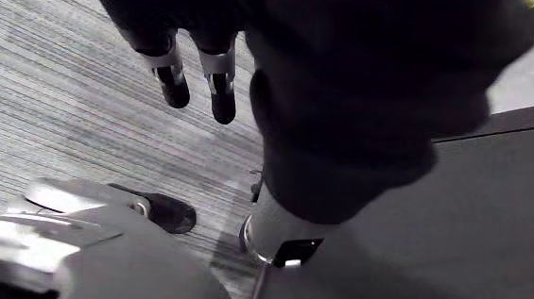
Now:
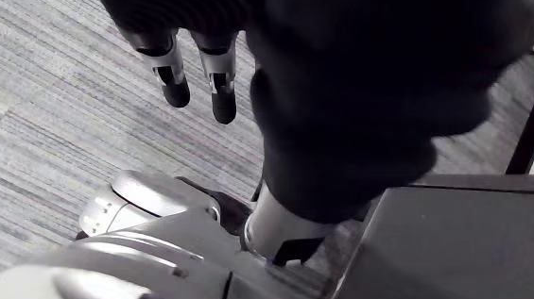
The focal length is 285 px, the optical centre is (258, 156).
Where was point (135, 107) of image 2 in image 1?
[49, 117]
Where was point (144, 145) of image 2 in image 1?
[65, 156]
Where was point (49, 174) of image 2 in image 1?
out of view
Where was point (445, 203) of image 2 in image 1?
hidden
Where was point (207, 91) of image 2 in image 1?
[128, 93]
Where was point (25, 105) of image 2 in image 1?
out of view
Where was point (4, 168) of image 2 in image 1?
out of view
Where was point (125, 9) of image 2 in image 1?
on the gripper
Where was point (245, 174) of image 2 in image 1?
[179, 172]
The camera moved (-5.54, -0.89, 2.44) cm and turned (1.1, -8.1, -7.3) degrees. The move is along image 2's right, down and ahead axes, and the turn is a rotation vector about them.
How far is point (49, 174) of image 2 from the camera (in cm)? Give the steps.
Same point in image 1: out of view, so can't triangulate
Estimated depth ≈ 50.0 cm
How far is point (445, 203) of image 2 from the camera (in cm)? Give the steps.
Same point in image 1: hidden, so can't triangulate
Estimated depth ≈ 27.8 cm
